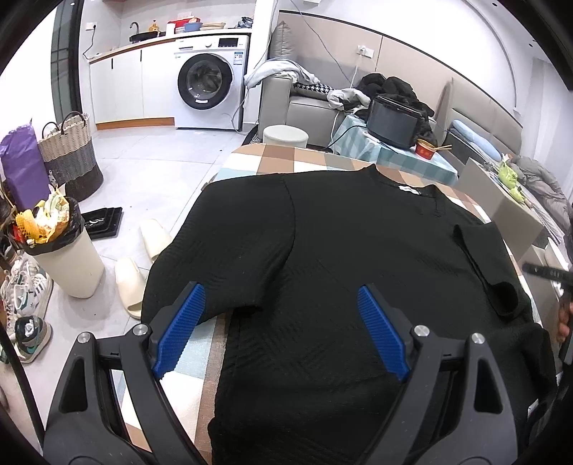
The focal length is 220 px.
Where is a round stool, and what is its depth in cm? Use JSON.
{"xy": [285, 136], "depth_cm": 133.8}
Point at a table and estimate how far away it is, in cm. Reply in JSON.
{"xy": [272, 157], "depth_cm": 45.1}
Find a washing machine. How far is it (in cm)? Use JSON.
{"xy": [210, 82], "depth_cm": 159.8}
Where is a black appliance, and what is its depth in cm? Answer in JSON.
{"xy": [392, 120], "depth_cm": 91.0}
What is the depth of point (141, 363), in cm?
5.2
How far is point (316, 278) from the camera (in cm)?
23.1
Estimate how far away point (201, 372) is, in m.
0.158
